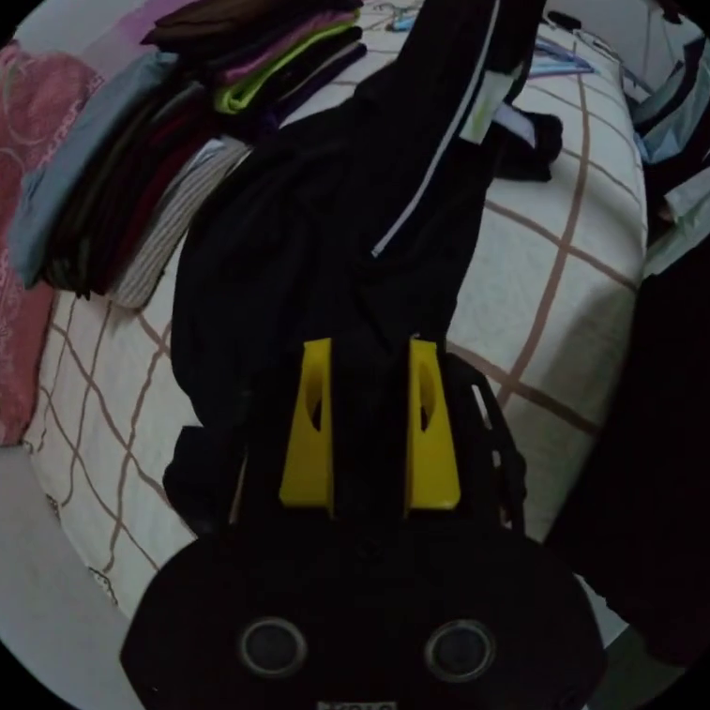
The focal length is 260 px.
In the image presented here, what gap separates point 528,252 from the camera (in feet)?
0.925

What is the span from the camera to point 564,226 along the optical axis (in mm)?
276

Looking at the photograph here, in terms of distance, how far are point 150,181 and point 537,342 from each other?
0.561 metres

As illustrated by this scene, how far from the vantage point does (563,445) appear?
0.249 metres

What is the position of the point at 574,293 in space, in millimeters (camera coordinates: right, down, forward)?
(292, -81, 270)

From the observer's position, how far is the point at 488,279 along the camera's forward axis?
11.20 inches

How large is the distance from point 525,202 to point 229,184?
0.401 metres

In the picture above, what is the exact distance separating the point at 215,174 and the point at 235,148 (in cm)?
6.5

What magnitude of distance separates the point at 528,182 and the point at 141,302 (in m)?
0.651

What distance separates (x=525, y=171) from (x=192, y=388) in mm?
525

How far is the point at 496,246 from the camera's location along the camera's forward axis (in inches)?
11.32

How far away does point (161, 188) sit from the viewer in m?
0.281

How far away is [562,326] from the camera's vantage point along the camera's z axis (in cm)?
26.8

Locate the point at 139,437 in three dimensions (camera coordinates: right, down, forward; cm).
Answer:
(-35.9, 13.9, 33.9)

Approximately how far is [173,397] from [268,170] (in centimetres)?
33.8

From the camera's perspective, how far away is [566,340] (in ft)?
0.869

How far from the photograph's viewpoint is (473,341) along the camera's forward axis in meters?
0.276

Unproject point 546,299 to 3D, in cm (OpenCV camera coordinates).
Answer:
(23.9, -6.8, 27.1)
